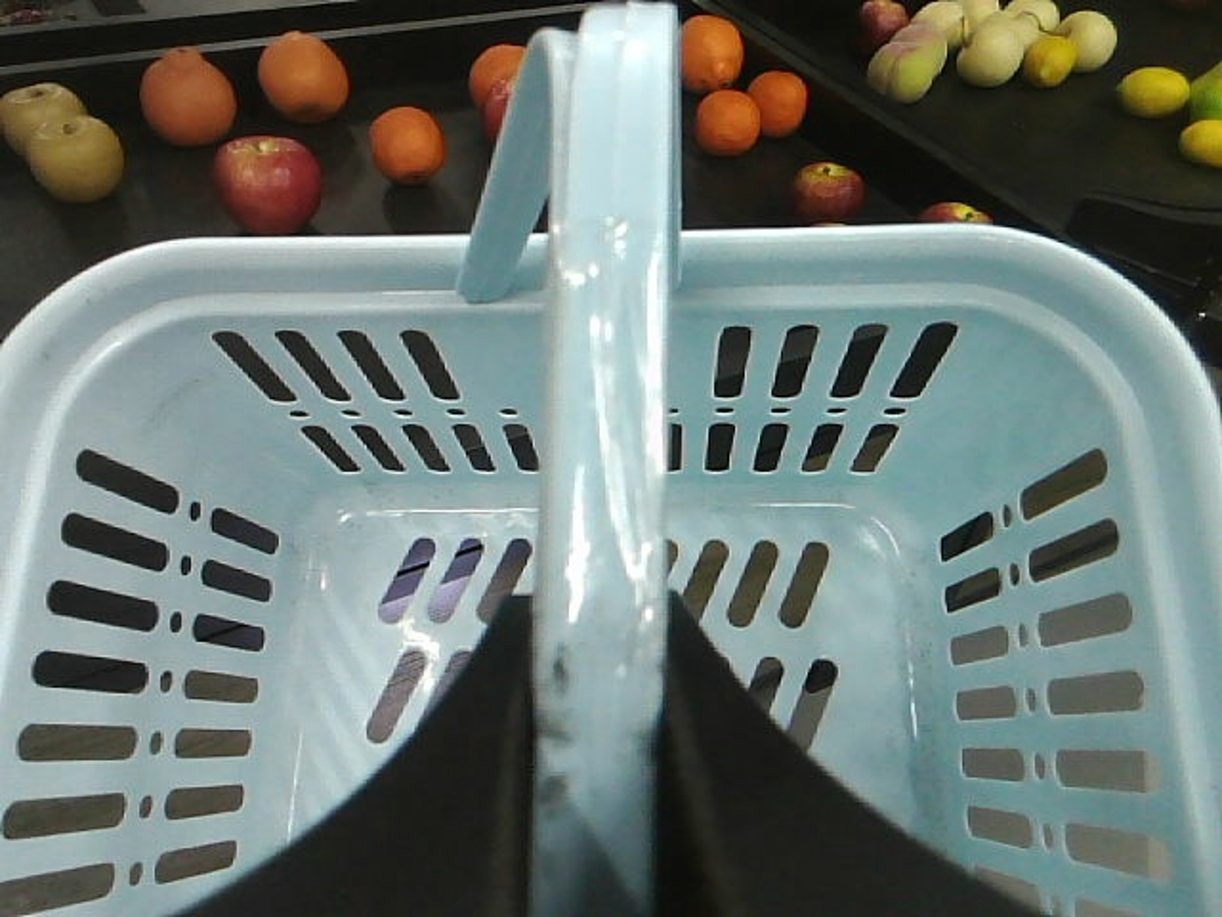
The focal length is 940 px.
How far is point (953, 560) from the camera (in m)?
0.304
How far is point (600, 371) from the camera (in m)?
0.095
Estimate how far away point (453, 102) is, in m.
1.120
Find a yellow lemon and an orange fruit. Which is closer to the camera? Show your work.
Yellow lemon: pixel (1051, 58), depth: about 120.5 cm
Orange fruit: pixel (302, 75), depth: about 99.3 cm
Depths: 99.3 < 120.5
Answer: orange fruit
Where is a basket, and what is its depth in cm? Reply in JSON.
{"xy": [940, 440], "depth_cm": 28.3}
